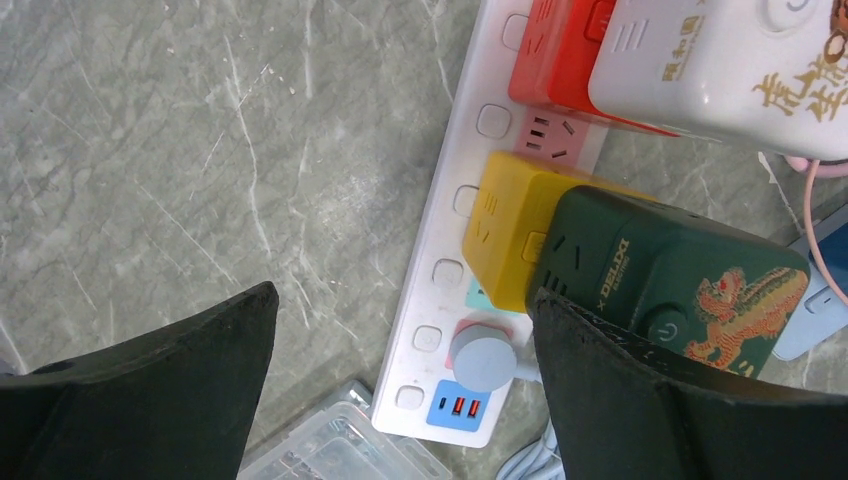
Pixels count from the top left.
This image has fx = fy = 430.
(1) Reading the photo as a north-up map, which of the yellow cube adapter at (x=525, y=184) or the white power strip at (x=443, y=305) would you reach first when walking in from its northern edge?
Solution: the yellow cube adapter
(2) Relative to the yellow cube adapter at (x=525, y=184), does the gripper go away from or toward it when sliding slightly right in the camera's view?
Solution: toward
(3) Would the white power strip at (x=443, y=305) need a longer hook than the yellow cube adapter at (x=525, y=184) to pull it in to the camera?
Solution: yes
